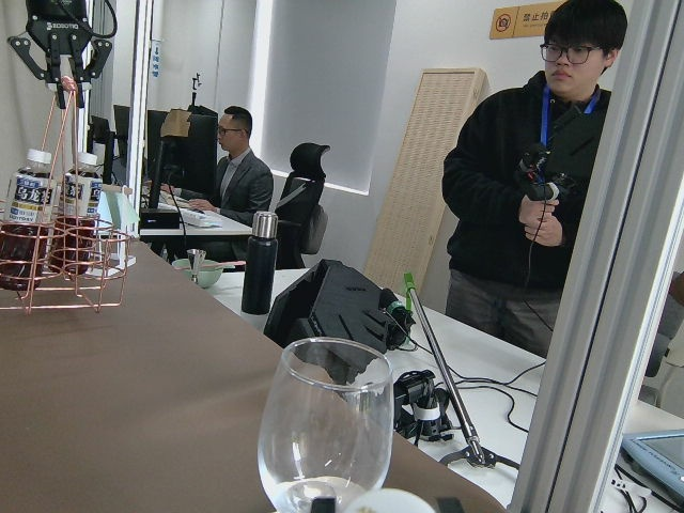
Looking at point [522, 218] and point [642, 283], the camera sits closer to point [642, 283].
The depth at point [605, 374] is 38 cm.
A straight line from point [467, 144] to point [452, 32] would be 178 cm long.
The picture puts point [467, 144] at a depth of 135 cm.
